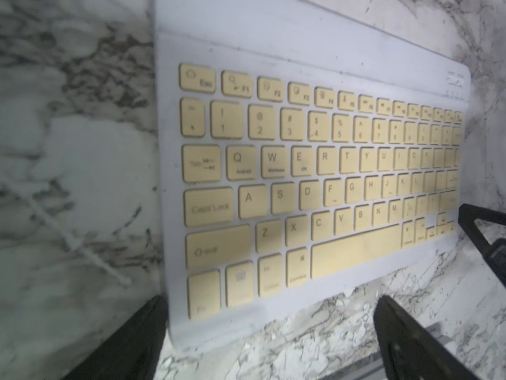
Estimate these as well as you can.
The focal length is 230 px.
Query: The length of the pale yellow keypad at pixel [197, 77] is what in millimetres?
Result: I'd say 14 millimetres.
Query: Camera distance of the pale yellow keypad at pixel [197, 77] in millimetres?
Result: The pale yellow keypad at pixel [197, 77] sits about 91 millimetres away.
